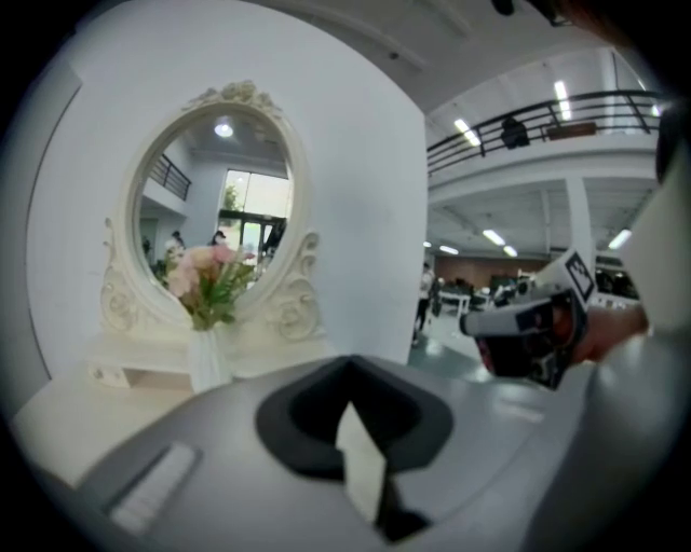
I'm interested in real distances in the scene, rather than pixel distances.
I'd like to know the distance between the spot at pixel (486, 246) and the spot at pixel (309, 184). No need to be exact. -> Estimated: 236 inches.
The spot at pixel (271, 357) from the spot at pixel (340, 328), distance? No need to be exact. -> Looks like 10 inches.
Compared with the spot at pixel (400, 169), is the spot at pixel (424, 332) closer to the camera? -> No.
Tell me how far into the scene the spot at pixel (474, 270) sits, measured from the camera. No need to be exact. -> That's 188 inches.
does the camera sit more than 400 inches from the spot at pixel (486, 246) -> No.
which is nearer, the spot at pixel (340, 328) or the spot at pixel (309, 184) -> The closer one is the spot at pixel (309, 184).
